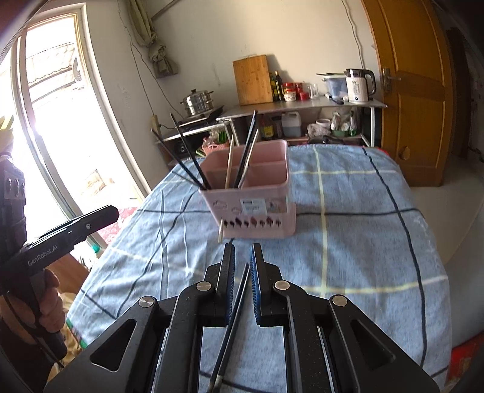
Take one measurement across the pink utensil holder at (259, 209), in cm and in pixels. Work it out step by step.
True size ≈ 14.1 cm
Edges: (204, 199), (290, 187)
Apparent size = √((290 − 204)² + (199 − 187)²) = 87 px
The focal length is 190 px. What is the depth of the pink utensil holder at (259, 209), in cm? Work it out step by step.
Depth = focal length × true size ÷ apparent size = 190 × 14.1 ÷ 87 = 30.8 cm
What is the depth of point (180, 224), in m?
0.423
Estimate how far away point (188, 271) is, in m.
0.312
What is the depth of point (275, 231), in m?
0.320
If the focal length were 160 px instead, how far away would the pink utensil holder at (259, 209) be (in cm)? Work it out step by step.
Depth = focal length × true size ÷ apparent size = 160 × 14.1 ÷ 87 = 25.9 cm
